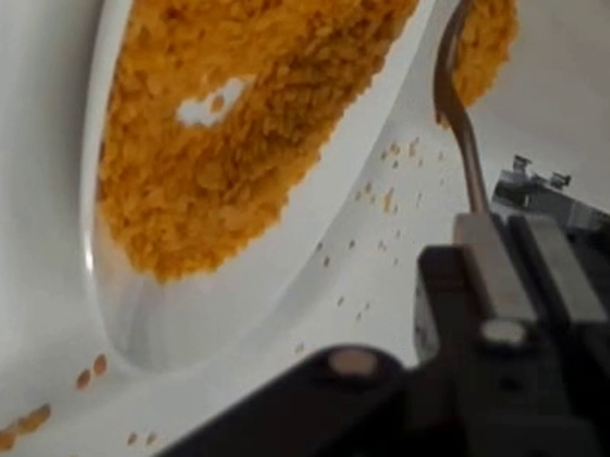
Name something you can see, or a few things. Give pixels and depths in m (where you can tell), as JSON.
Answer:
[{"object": "plate", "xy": [170, 325], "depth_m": 0.247}, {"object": "spoon", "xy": [453, 102]}, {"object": "yellow-handled mug", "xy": [578, 74], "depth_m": 0.338}]

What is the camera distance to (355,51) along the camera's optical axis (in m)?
0.27

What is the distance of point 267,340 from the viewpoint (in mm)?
381

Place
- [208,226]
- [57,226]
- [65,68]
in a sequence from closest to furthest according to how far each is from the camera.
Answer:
[65,68]
[57,226]
[208,226]

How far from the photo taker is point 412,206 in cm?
53.3

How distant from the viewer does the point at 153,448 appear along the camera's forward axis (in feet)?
1.03

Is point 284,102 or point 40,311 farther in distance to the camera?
point 284,102

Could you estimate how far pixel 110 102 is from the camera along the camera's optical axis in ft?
0.60

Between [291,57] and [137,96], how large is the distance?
0.07 m

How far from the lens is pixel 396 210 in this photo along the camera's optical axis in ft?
1.65

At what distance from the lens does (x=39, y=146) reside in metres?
0.18

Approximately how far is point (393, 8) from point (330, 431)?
0.601ft

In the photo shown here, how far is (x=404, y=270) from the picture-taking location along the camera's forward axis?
59.2 centimetres

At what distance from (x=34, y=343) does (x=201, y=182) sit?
5.1 cm

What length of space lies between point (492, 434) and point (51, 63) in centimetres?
10.8

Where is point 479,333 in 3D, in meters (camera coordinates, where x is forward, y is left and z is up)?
(0.127, -0.021, -0.012)

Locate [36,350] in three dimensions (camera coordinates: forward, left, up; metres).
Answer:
(0.218, 0.055, -0.025)
